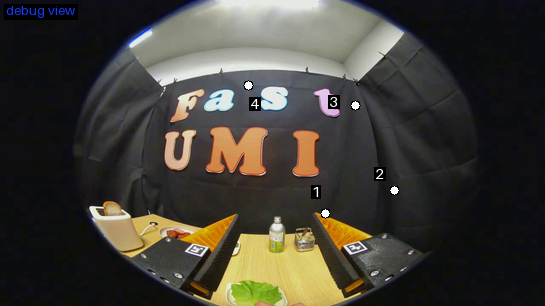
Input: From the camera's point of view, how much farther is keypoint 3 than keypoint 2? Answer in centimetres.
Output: Around 33.4cm.
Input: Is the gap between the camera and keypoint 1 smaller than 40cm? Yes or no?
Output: No.
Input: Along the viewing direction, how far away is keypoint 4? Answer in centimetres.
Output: Around 95.9cm.
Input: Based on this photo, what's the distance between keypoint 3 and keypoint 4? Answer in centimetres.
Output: Around 86.9cm.
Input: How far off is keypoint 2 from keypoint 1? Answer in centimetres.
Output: Around 45.8cm.
